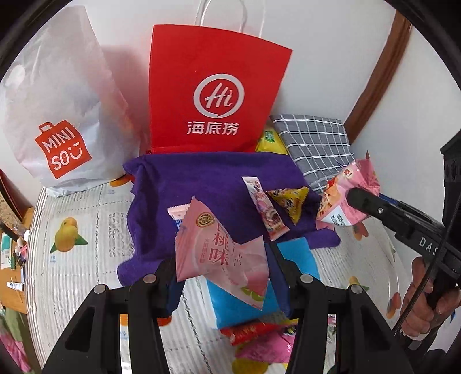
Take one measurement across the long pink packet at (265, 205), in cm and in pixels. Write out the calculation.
True size ~ 12.3 cm
Endpoints: (252, 176), (280, 236)
Size in the image = sqrt((280 - 252)**2 + (236 - 176)**2) = 66 px
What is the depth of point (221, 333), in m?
0.184
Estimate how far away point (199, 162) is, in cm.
34.1
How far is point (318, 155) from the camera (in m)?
0.432
